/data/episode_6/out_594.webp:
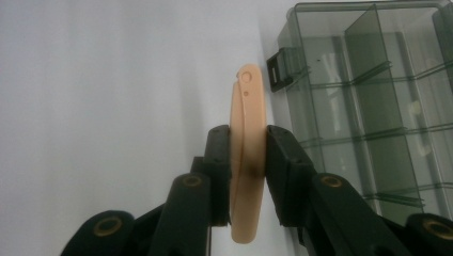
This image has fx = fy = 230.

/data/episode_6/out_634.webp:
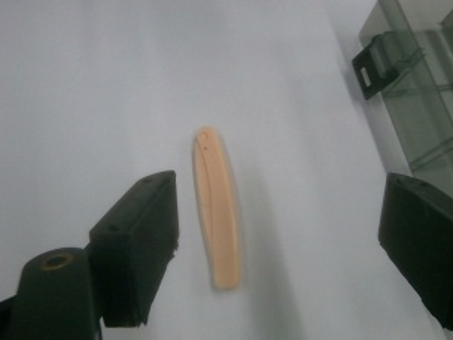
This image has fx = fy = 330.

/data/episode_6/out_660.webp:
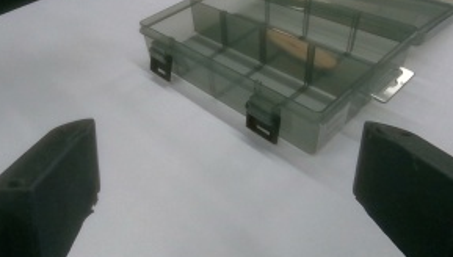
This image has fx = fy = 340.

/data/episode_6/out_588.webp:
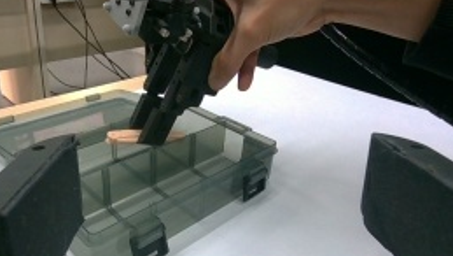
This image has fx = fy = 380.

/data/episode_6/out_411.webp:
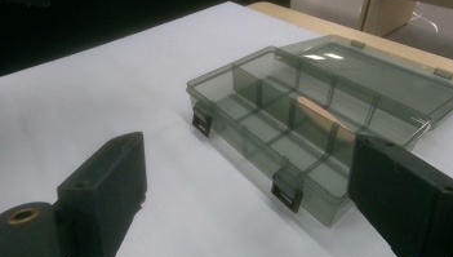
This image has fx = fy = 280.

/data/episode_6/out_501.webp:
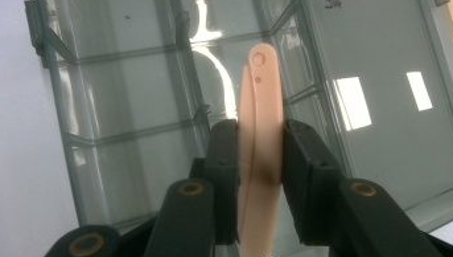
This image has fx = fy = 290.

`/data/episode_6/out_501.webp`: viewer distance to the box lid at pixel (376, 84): 19.8cm.
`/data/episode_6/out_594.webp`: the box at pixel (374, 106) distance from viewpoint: 18.2cm.
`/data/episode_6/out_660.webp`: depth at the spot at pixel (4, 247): 6.0cm.
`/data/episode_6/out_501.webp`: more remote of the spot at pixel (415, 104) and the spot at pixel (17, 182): The spot at pixel (415, 104).
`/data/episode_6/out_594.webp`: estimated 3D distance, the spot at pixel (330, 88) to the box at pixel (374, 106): 3.6cm.
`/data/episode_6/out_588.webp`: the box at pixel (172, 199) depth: 26.9cm.
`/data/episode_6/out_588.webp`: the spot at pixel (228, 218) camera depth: 32.0cm.
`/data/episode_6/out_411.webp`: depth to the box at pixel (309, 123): 27.1cm.
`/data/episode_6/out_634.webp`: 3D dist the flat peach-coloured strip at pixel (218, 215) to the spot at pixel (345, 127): 9.1cm.
